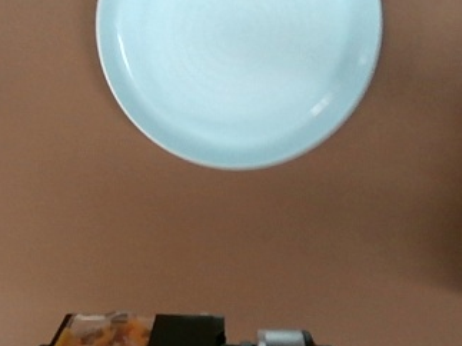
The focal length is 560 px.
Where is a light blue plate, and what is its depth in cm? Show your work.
Position in the image: (241, 22)
Opposite edges: (96, 23), (381, 23)
Apparent span = 381 - 96 = 285 px
Actual span ≈ 18.7 cm
Distance = focal length × actual span / apparent span = 560 × 18.7 / 285 = 36.7 cm
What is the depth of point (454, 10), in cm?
38.0
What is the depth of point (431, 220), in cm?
44.6
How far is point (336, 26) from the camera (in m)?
0.376
